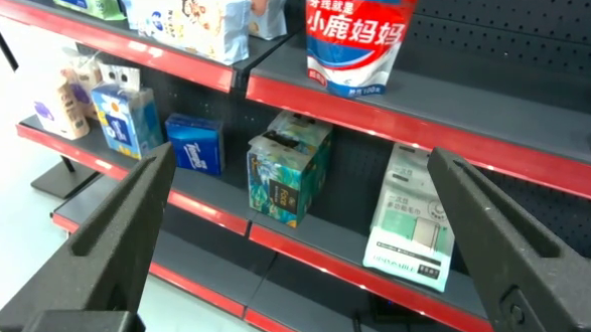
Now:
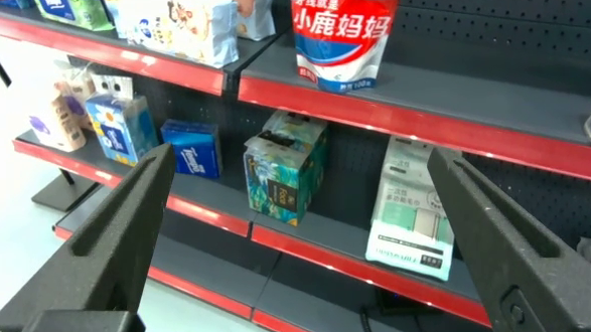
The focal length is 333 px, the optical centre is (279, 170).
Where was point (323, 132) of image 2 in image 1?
[328, 135]
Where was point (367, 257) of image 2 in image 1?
[365, 263]
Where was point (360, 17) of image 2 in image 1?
[375, 23]
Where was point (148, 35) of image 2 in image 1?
[160, 28]
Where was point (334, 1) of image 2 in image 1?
[349, 5]
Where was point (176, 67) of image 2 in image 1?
[185, 62]
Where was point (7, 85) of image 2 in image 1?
[14, 69]
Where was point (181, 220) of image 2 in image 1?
[180, 215]
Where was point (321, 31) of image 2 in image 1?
[334, 35]
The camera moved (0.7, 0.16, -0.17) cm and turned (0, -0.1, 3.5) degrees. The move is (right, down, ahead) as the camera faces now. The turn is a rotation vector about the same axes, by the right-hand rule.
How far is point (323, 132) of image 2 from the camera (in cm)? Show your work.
In image 1: (328, 135)
Lens distortion: small
Corrected for the turn = (328, 135) rotated by (0, 0.1, -3.5) degrees = (326, 132)
Disparity in x = 326 - 323 = 3 px, too small to triangulate
Depth ≈ 77.8 cm
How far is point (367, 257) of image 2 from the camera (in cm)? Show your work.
In image 1: (365, 263)
Lens distortion: small
Corrected for the turn = (365, 263) rotated by (0, 0.1, -3.5) degrees = (371, 258)
Disparity in x = 371 - 367 = 4 px, too small to triangulate
Depth ≈ 71.2 cm
